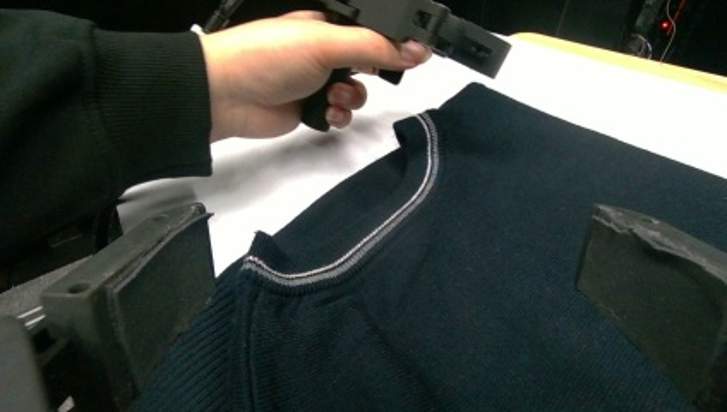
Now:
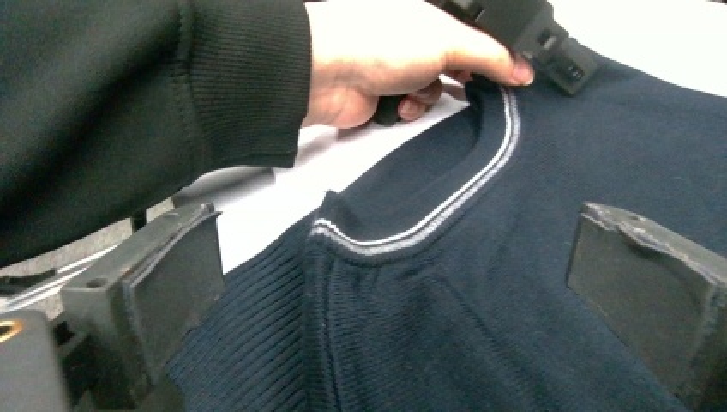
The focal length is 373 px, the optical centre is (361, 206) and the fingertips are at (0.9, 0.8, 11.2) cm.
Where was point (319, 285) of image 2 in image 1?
[244, 312]
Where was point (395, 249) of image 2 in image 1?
[317, 280]
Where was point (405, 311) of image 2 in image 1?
[319, 332]
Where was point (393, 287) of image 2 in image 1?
[311, 312]
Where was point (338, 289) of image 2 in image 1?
[261, 315]
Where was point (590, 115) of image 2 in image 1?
[498, 154]
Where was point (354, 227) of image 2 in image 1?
[280, 262]
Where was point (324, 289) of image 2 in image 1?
[248, 315]
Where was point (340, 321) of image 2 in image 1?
[260, 342]
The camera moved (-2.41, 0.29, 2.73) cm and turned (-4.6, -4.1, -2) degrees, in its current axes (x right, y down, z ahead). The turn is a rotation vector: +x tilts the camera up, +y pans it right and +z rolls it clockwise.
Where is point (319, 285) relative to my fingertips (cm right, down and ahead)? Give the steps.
In image 1: (244, 312)
Lens distortion: small
Without the rotation = (244, 312) rotated by (4.6, 4.1, 2) degrees = (272, 275)
Disparity in x = 272 - 319 = -47 px
Pixels from centre = 272 - 361 = -89 px
Depth = (focal length * move right - pixels from centre * move ahead) / disparity = (373 * (-2.41) - (-89) * 2.73) / (-47) = (-898.93 - (-242.97)) / (-47) = -655.96 / (-47) = 14.0 cm
Right of the camera = (x - centre x) * depth / focal length = (319 - 361) * 14.0 / 373 = -1.6 cm
Down from the camera = (y - centre y) * depth / focal length = (285 - 206) * 14.0 / 373 = 3.0 cm
From the fingertips = (right, down, depth) - fingertips = (-1.6, 3.0, 14.0) - (0.9, 0.8, 11.2) = (-2.5, 2.2, 2.8) cm
Between the fingers? no
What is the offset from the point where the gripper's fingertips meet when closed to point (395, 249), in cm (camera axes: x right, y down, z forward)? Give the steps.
In image 1: (317, 280)
Lens distortion: small
Without the rotation = (317, 280) rotated by (4.6, 4.1, 2) degrees = (342, 248)
Disparity in x = 342 - 395 = -53 px
Pixels from centre = 342 - 361 = -19 px
Depth = (focal length * move right - pixels from centre * move ahead) / disparity = (373 * (-2.41) - (-19) * 2.73) / (-53) = (-898.93 - (-51.87)) / (-53) = -847.06 / (-53) = 16.0 cm
Right of the camera = (x - centre x) * depth / focal length = (395 - 361) * 16.0 / 373 = 1.5 cm
Down from the camera = (y - centre y) * depth / focal length = (249 - 206) * 16.0 / 373 = 1.8 cm
From the fingertips = (right, down, depth) - fingertips = (1.5, 1.8, 16.0) - (0.9, 0.8, 11.2) = (0.6, 1.0, 4.8) cm
Between the fingers? no
